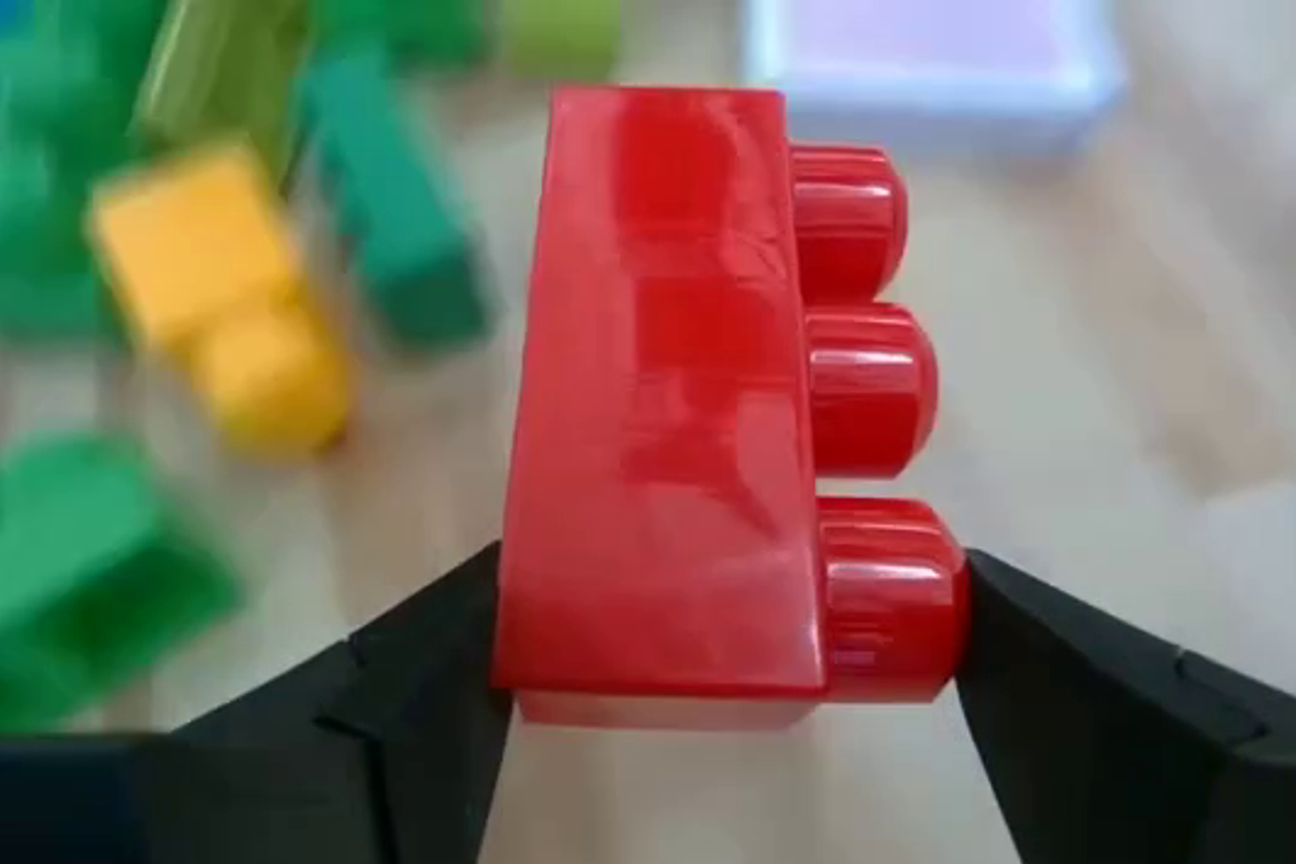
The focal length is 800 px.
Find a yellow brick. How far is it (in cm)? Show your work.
Position in the image: (189, 230)
Edges: (113, 281), (282, 210)
Span in pixels = sqrt((282 - 113)^2 + (281 - 210)^2) = 183 px
True span ≈ 3.4 cm
Depth = focal length * true span / span in pixels = 800 * 3.4 / 183 = 14.9 cm
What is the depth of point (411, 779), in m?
0.067
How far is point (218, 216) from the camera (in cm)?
15.7
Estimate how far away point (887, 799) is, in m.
0.144
